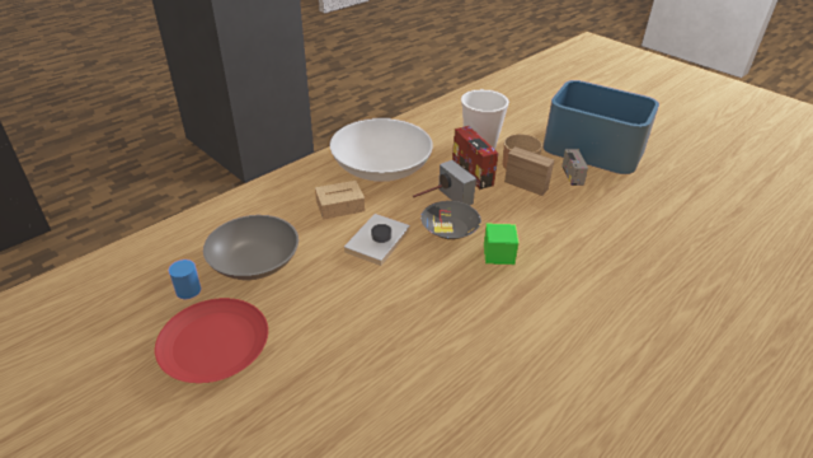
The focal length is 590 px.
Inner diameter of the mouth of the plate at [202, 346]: 130 millimetres
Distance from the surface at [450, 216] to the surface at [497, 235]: 113 millimetres
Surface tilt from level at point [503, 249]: 89°
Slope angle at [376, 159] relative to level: 0°
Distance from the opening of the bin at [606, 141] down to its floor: 89 millimetres
